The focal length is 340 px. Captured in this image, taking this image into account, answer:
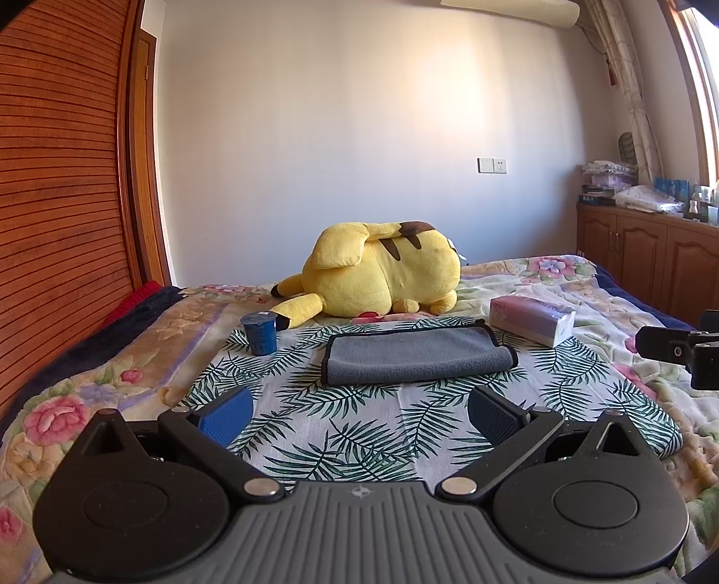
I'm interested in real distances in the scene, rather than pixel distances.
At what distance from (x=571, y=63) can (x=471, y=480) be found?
244.0 centimetres

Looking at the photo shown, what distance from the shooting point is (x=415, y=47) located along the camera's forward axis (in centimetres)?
141.1

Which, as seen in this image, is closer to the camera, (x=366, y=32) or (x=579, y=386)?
(x=579, y=386)

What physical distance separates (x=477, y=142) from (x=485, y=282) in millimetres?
1079

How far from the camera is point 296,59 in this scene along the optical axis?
1.431 m

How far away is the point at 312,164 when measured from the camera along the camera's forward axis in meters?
1.646

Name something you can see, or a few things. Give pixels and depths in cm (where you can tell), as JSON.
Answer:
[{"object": "blue cup", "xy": [259, 334], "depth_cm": 56.7}, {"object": "yellow plush toy", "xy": [382, 274], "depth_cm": 77.5}, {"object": "palm-leaf cloth", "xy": [351, 427], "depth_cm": 38.2}, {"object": "wooden wardrobe", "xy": [59, 224]}, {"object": "tissue pack", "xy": [533, 320], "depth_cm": 54.8}]

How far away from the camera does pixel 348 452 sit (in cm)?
34.1

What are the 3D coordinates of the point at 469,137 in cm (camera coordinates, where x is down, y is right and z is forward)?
(-95.1, 57.9, 158.7)

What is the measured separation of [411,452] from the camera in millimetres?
332

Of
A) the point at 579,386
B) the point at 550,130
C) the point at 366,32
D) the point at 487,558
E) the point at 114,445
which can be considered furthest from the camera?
the point at 550,130

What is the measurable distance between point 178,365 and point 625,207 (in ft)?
6.335

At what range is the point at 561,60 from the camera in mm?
1362

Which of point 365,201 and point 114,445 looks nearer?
point 114,445

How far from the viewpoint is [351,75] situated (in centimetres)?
147.7

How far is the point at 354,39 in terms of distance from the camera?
1.394m

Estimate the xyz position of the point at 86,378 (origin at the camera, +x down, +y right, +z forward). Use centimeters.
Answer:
(11.7, -48.6, 42.9)

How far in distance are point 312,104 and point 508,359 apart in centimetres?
166.3
